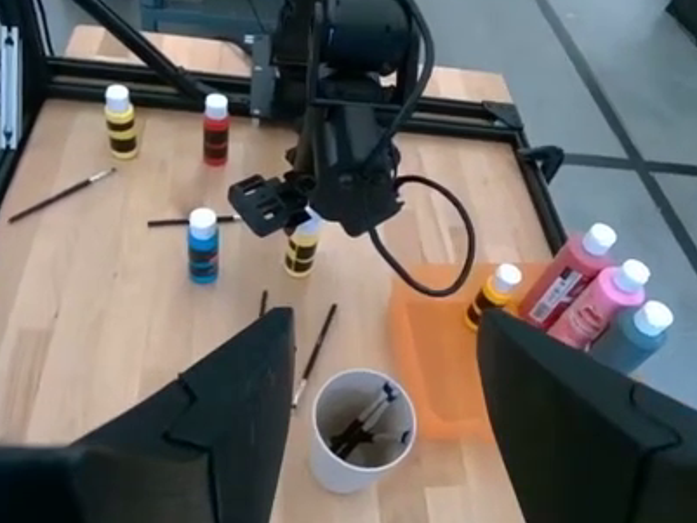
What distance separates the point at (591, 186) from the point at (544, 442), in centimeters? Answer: about 242.8cm
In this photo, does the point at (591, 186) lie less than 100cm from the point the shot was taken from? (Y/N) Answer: N
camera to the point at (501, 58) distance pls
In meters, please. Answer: about 2.752m
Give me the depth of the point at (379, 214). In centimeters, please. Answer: about 45.6cm
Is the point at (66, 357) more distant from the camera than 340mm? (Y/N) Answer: Y
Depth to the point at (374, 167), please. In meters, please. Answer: about 0.407m
